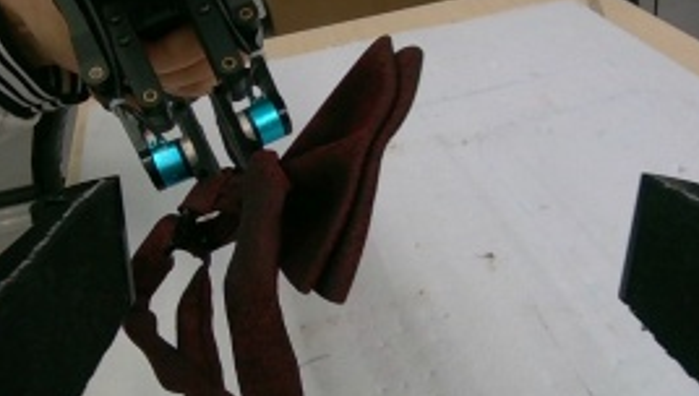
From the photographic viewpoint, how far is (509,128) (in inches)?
17.43

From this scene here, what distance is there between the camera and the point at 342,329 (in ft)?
1.036

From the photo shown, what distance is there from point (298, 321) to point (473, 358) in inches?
3.77

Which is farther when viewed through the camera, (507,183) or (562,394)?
(507,183)

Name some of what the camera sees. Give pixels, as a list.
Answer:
- bow tie (285, 246)

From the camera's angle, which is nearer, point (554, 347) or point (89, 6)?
point (89, 6)

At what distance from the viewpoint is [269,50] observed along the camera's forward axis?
597 mm

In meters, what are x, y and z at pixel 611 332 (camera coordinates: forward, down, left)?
(0.304, 0.069, -0.135)

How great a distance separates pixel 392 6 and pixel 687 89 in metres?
1.677

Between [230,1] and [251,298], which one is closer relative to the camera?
[251,298]

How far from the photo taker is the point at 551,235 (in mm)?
357

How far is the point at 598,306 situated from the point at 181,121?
0.803ft

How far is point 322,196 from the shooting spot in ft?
0.370

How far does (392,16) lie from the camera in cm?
65.3

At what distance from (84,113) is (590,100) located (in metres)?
0.442

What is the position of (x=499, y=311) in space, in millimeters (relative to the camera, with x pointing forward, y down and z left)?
(318, 62, -82)

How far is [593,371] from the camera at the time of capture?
289 mm

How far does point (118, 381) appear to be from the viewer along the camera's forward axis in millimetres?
301
